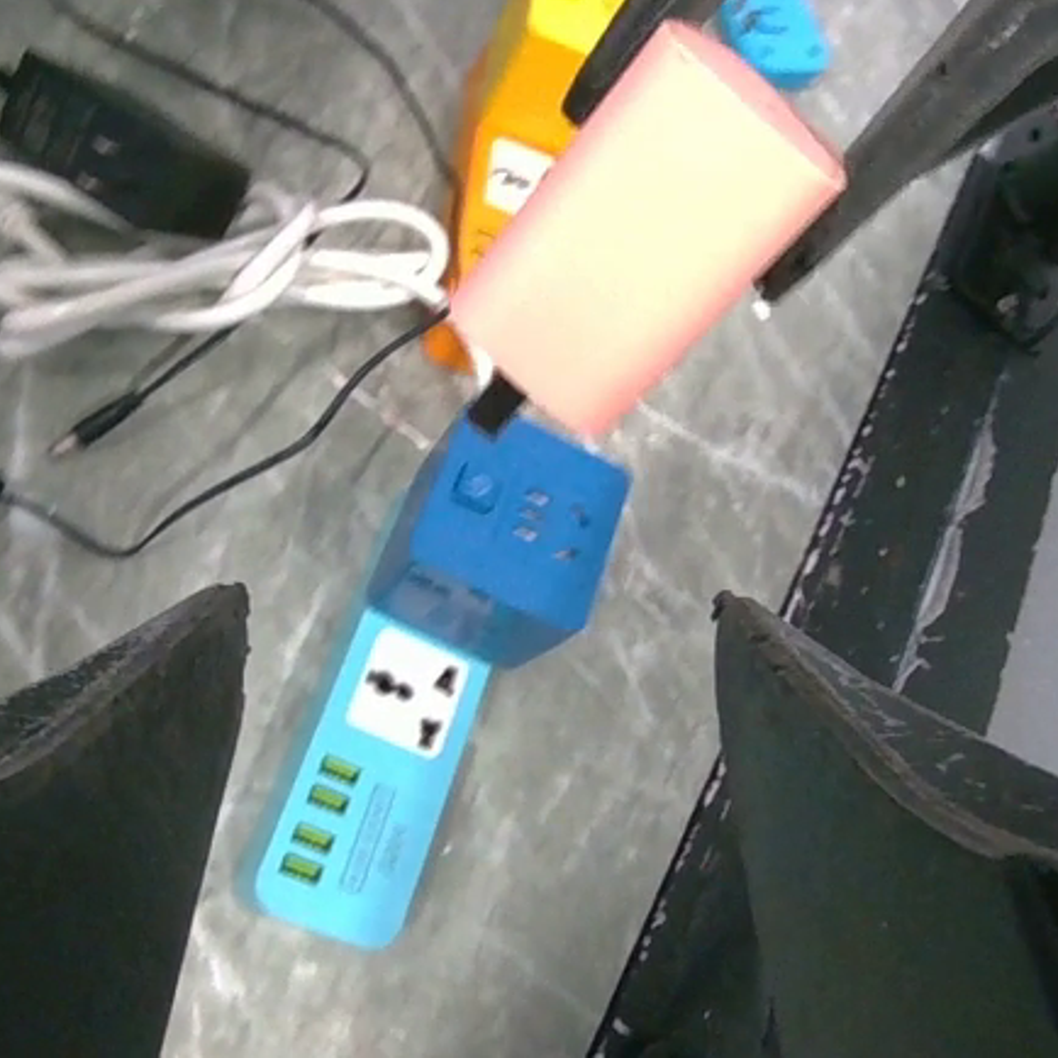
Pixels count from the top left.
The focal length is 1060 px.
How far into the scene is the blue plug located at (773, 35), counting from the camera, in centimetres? 56.5 cm
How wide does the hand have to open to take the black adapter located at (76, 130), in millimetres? 35 mm
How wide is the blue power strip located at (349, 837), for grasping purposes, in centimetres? 4.9 cm
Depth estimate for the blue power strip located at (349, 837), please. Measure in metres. 0.328 m
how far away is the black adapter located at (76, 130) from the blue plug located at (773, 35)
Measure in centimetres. 37.9 cm
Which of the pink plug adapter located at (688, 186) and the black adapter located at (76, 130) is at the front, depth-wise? the pink plug adapter
